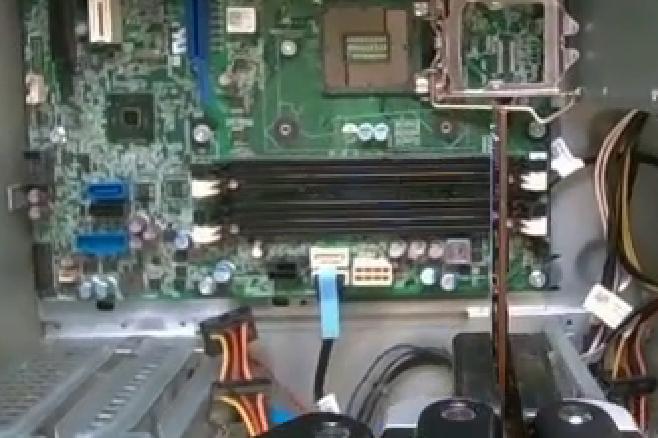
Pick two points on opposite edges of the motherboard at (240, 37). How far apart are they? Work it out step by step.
Physical size ≈ 24.3 cm
Endpoints: (24, 37), (559, 37)
Apparent size = 559 - 24 = 535 px
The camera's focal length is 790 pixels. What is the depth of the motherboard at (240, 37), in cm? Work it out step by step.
Depth = focal length * physical size / apparent size = 790 * 24.3 / 535 = 35.9 cm
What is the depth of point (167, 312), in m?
0.374
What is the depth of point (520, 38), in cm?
36.6
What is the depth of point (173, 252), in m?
0.368
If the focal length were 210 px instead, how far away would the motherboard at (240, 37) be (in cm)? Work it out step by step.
Depth = focal length * physical size / apparent size = 210 * 24.3 / 535 = 9.5 cm
